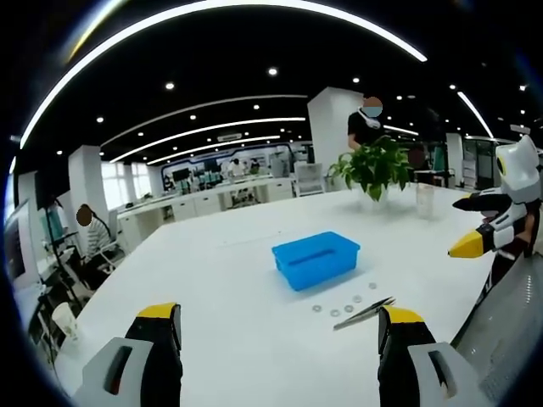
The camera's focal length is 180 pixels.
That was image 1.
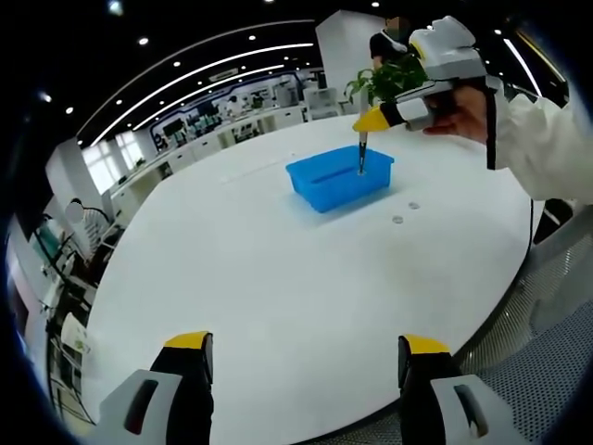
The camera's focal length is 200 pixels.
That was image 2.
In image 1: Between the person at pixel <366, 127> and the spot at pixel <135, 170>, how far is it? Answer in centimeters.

611.8

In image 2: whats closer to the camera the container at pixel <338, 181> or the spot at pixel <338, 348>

spot at pixel <338, 348>

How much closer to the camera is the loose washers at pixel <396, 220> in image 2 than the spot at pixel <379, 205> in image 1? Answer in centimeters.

47.8

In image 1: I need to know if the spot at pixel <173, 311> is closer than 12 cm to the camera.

Yes

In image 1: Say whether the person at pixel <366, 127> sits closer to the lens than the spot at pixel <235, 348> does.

No

